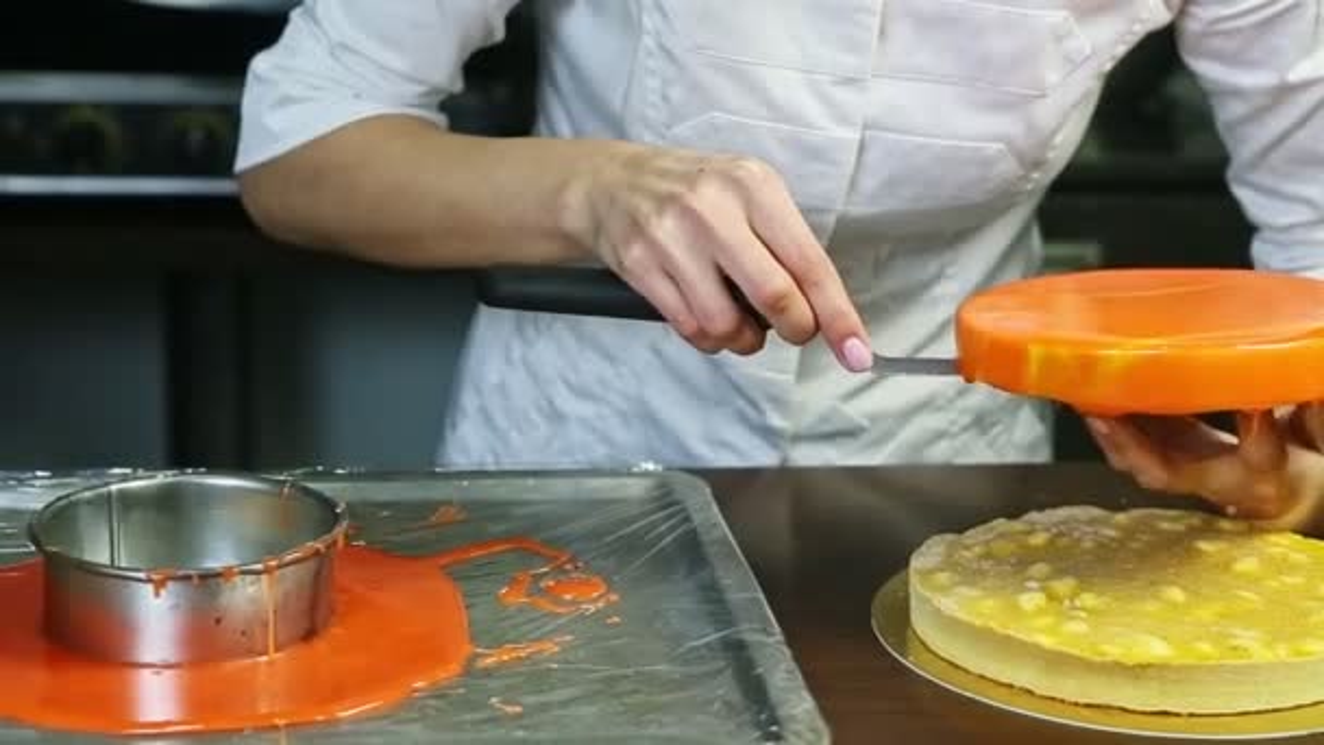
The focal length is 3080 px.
Give me the longest visible dimension of the stainless steel ring. Measure in meters.

0.14

Depth estimate for the stainless steel ring, please. Measure in meters.

1.61

